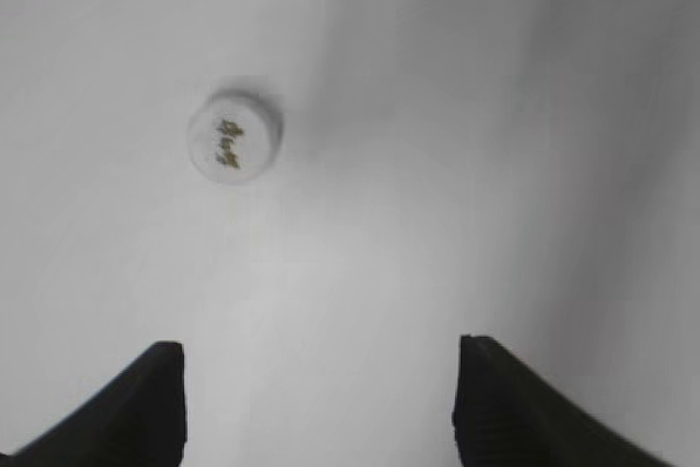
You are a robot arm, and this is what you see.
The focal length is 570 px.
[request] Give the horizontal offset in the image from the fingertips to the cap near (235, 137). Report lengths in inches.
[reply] I'd say 1.0 in to the left.
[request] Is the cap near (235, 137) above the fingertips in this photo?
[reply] Yes.
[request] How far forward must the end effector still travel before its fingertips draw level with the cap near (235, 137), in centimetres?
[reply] Something like 8.3 cm.
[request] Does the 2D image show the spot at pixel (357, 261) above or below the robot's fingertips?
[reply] In the 2D image, the spot at pixel (357, 261) is above the robot's fingertips.
